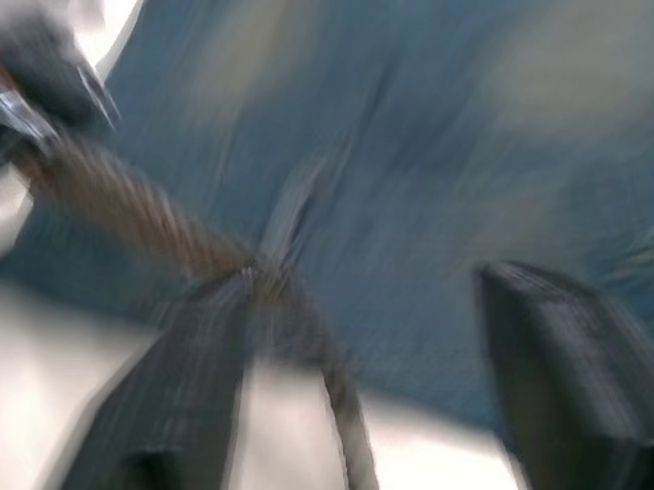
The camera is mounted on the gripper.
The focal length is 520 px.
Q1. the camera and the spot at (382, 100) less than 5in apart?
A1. No.

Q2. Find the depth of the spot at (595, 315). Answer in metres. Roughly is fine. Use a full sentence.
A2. In camera coordinates, the spot at (595, 315) has a depth of 0.07m.

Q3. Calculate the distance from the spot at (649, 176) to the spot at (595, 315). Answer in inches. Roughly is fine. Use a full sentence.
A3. A straight line from the spot at (649, 176) to the spot at (595, 315) would be 7in long.

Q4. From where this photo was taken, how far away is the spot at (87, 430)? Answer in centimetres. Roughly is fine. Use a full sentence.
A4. The spot at (87, 430) is at a depth of 7cm.

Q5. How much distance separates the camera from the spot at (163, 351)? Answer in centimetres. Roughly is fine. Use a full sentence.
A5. The spot at (163, 351) lies at roughly 7cm from the camera.

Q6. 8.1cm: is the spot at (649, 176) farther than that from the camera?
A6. Yes.

